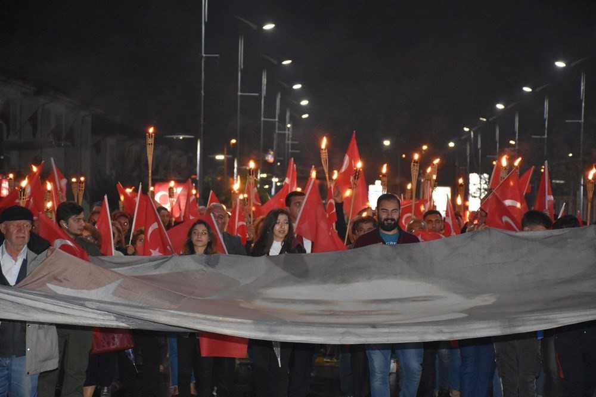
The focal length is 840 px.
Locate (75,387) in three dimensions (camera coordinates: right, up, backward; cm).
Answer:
(-187, -158, -702)

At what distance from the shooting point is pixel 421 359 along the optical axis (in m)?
7.18

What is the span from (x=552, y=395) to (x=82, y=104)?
3978 centimetres

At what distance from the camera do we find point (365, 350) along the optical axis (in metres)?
7.52

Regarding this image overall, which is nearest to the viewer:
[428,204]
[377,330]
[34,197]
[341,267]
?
[377,330]

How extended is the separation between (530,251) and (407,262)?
3.03 ft

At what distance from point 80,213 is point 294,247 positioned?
2079mm

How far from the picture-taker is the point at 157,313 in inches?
205

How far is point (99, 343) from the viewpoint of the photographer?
7465 millimetres

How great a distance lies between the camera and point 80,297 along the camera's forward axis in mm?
5602

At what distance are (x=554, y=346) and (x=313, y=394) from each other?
2.96 metres

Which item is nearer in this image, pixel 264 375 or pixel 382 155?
pixel 264 375

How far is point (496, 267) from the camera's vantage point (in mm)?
6270

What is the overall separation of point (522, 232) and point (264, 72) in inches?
1256

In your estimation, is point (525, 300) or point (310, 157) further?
point (310, 157)

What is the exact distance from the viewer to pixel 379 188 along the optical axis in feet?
190

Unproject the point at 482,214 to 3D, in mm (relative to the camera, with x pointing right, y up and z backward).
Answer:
(2570, -228, -11656)

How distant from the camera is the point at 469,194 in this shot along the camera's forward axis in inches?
2061

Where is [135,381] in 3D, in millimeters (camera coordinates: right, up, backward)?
(-1687, -1897, -8688)

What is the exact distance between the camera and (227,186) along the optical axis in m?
44.2

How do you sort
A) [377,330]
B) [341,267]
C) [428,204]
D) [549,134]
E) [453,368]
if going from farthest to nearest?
[549,134] > [428,204] > [453,368] > [341,267] > [377,330]

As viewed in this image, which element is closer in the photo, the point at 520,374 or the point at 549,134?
the point at 520,374

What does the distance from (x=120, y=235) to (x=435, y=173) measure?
7.79 meters
